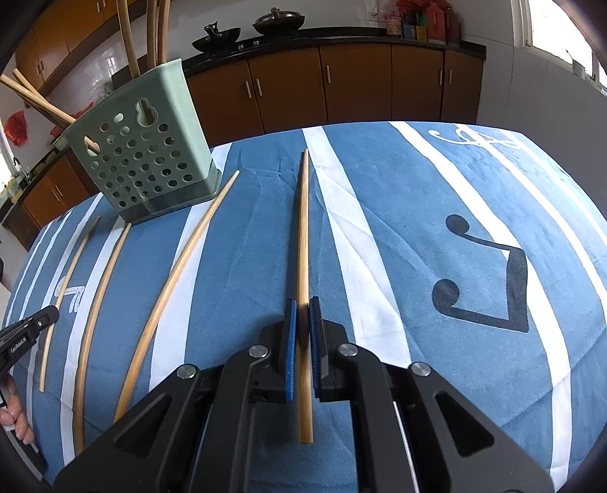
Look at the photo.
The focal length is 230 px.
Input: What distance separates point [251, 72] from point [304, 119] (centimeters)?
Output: 41.6 centimeters
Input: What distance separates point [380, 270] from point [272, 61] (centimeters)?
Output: 125.7 centimeters
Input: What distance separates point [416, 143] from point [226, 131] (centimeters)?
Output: 123.7 centimeters
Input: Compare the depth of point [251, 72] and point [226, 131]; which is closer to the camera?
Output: Point [251, 72]
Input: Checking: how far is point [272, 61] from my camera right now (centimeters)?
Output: 91.9 centimeters
